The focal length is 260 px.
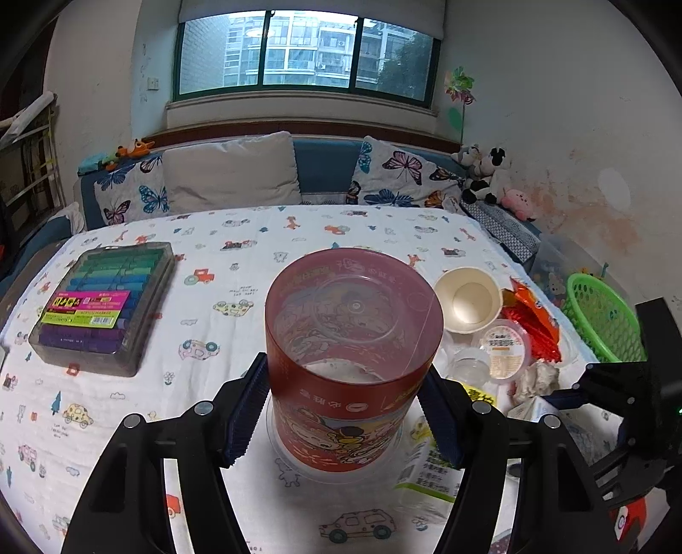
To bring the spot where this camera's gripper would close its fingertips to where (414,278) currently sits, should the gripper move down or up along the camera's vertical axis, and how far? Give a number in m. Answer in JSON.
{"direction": "up", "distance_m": 0.039}

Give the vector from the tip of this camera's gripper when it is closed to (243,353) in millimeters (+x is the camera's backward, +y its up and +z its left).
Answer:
(-115, -29, 97)

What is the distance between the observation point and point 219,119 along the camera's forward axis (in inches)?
54.34

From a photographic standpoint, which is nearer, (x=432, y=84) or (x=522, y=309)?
(x=522, y=309)

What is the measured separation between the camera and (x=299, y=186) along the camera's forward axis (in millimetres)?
1158

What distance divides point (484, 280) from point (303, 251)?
0.854 ft

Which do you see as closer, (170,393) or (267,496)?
(267,496)

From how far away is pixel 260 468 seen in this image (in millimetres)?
161

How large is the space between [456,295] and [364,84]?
2.060m

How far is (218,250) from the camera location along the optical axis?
377 millimetres

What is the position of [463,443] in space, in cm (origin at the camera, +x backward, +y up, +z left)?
(-6.1, -4.5, -3.6)

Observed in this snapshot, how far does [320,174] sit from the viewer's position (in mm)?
1152

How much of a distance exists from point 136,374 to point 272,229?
1.058ft

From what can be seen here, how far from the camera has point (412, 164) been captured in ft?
3.714

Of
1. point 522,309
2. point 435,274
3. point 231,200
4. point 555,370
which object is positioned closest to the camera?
point 555,370

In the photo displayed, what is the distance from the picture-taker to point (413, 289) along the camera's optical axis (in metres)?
0.082

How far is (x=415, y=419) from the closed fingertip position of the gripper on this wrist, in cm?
12.6

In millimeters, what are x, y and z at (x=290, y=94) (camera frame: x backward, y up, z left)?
(-1413, 1346, 339)

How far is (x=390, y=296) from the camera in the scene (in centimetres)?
7.9

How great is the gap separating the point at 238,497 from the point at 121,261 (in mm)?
324

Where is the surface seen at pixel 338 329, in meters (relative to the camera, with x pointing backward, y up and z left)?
(-0.070, -0.011, 0.000)

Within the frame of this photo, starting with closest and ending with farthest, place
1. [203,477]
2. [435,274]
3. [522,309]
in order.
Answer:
1. [203,477]
2. [522,309]
3. [435,274]

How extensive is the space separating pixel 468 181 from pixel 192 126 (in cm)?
163.5

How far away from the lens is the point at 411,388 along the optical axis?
72mm

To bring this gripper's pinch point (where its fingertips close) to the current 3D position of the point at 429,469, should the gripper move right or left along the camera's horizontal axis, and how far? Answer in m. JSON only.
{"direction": "right", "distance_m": 0.058}

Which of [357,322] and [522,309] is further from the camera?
[522,309]

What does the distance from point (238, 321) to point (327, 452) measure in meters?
0.213
